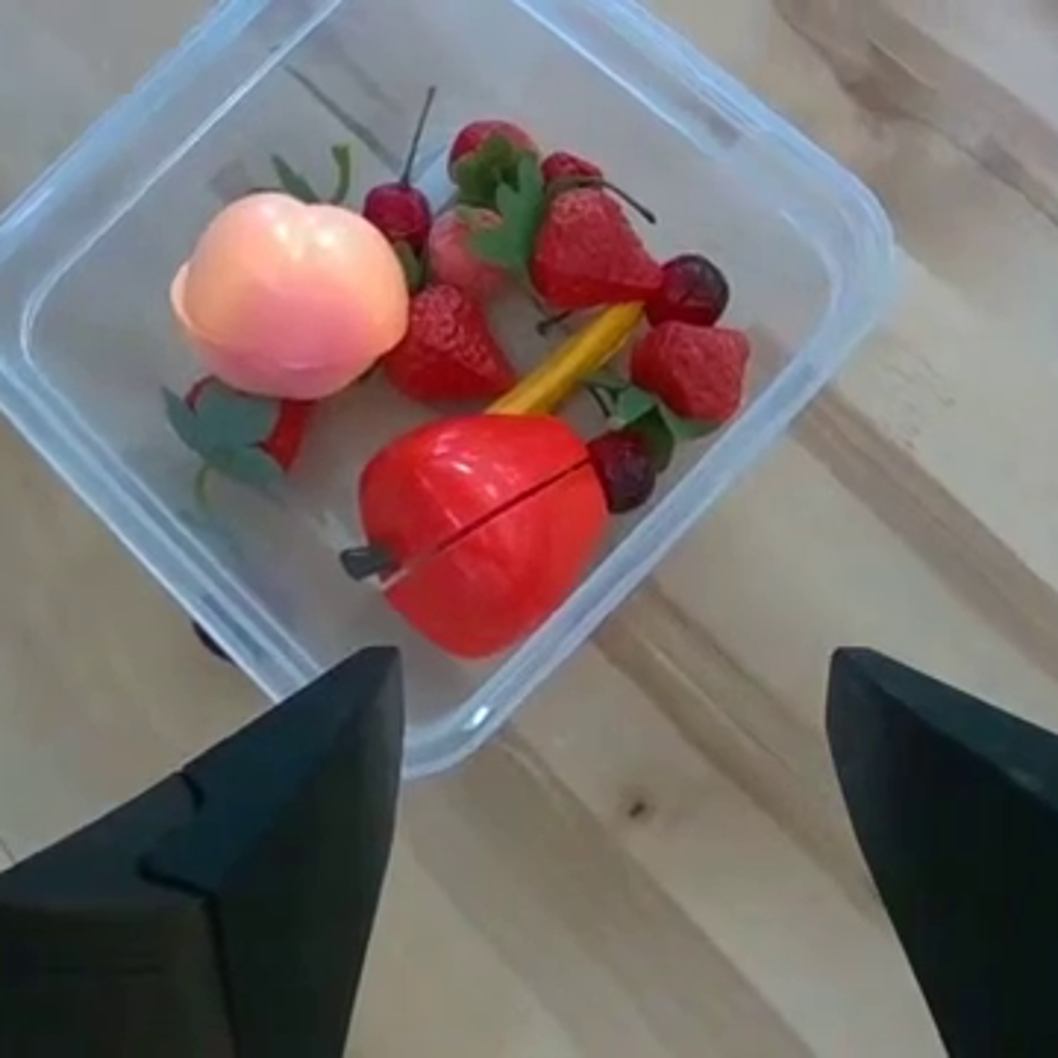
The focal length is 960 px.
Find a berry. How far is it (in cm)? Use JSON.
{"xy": [695, 292], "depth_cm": 25.8}
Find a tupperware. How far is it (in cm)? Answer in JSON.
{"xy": [154, 174], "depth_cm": 24.2}
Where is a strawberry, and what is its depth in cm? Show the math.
Location: (448, 365)
Opposite edges: (433, 401), (480, 307)
Size in pixels = sqrt((480 - 433)^2 + (401 - 307)^2) = 105 px
True size: about 2.9 cm
Distance = focal length * true size / size in pixels = 960 * 2.9 / 105 = 26.5 cm
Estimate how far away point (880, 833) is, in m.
0.10
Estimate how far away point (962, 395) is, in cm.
26.9
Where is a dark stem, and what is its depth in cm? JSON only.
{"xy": [433, 86], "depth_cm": 29.9}
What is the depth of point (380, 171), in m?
0.30
